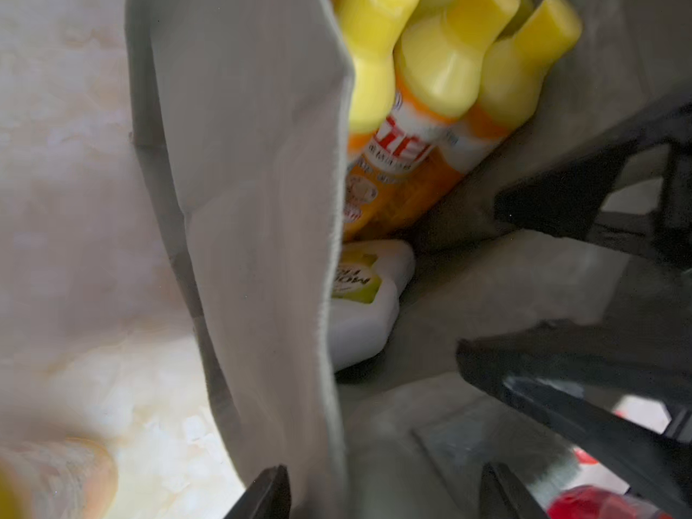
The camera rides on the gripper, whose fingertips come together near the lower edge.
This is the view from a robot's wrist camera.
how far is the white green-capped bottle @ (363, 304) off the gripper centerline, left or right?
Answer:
1.0 cm to the left
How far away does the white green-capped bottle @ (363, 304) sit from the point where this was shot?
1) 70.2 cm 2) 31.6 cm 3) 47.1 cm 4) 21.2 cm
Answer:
4
